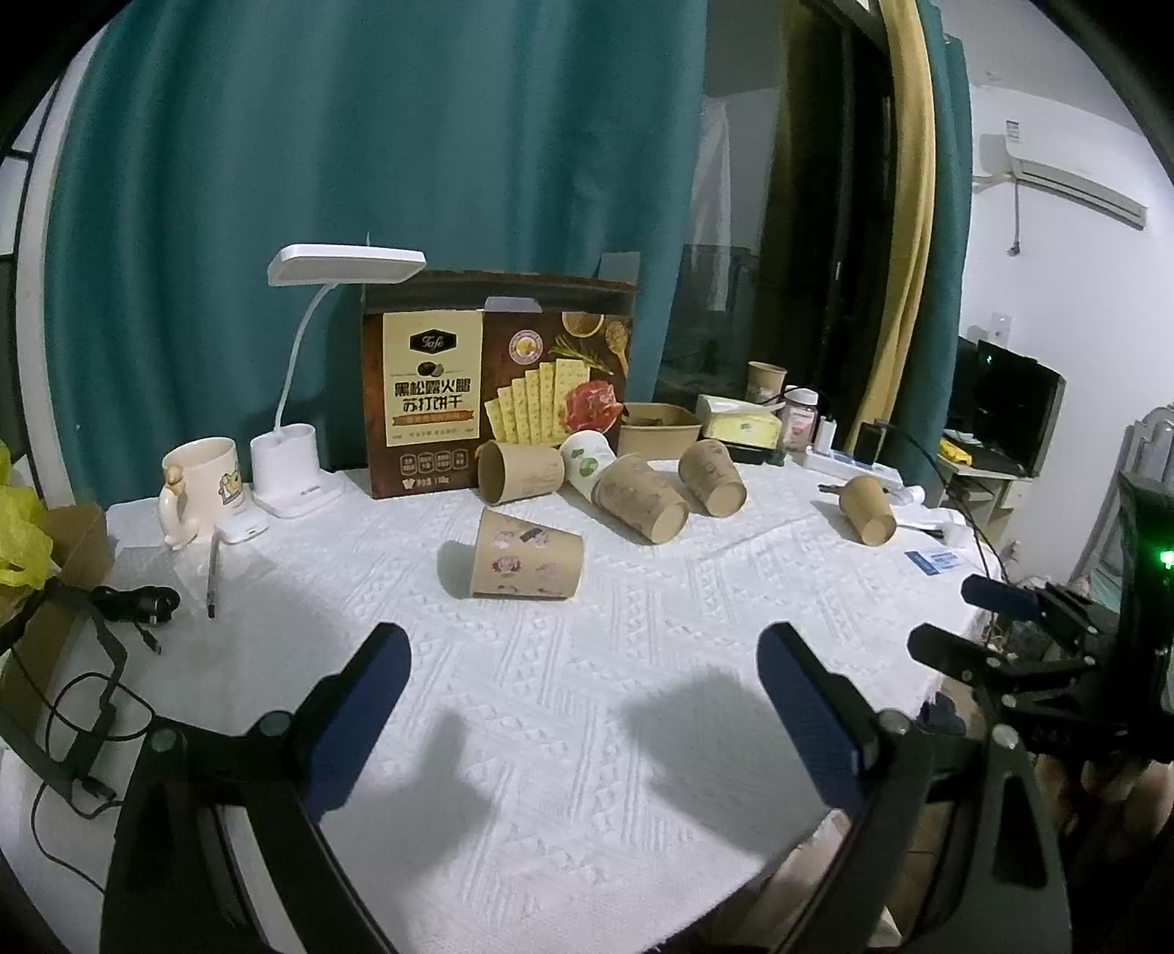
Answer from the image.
Held up as a printed transparency and seen from its reverse side, which side of the sticker cup at (x=519, y=558) would the plain cup at (x=706, y=468) be on, left or right?
left
If the image were flipped only top to bottom, which side of the plain cup at (x=706, y=468) would the sticker cup at (x=519, y=558) be on, right or left?
left
Towing the white cup at (x=588, y=455) and the sticker cup at (x=519, y=558) away from the lens together, is the sticker cup at (x=519, y=558) the trailing one?
yes
